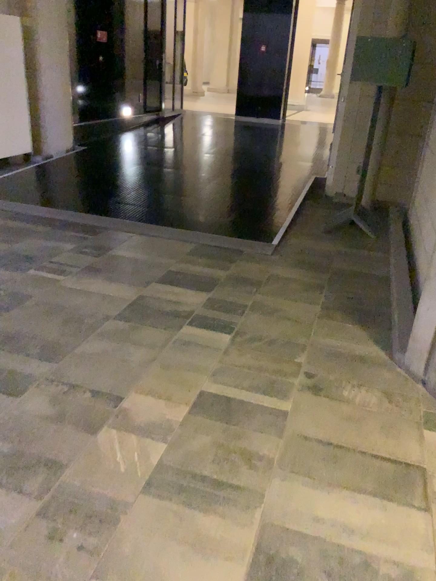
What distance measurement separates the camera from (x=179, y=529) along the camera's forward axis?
1.68m

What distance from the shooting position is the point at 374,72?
4.50m

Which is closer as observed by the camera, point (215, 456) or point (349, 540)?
point (349, 540)

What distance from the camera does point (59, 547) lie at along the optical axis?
159cm

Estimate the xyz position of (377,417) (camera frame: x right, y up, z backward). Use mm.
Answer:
(757, -632, -2287)

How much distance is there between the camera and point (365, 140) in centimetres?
476

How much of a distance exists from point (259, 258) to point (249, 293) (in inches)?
27.7

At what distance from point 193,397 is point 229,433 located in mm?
302

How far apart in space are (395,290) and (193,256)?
5.38ft

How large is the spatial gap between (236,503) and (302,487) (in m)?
0.28

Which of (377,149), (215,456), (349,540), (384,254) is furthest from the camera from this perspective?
(377,149)

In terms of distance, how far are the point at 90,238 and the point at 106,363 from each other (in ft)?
6.83

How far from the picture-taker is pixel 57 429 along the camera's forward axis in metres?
2.09

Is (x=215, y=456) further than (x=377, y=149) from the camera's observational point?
No

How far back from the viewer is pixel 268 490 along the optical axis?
1860mm

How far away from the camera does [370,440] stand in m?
2.15

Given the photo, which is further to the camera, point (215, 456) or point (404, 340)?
point (404, 340)

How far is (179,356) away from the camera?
268 cm

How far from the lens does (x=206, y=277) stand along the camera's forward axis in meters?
3.74

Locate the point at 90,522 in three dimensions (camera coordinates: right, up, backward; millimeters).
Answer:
(-440, -828, -1681)

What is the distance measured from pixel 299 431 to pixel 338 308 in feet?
4.47

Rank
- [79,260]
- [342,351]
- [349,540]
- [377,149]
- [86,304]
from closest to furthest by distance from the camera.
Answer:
[349,540]
[342,351]
[86,304]
[79,260]
[377,149]

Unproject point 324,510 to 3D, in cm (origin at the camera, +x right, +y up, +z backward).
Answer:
(40, -84, -179)
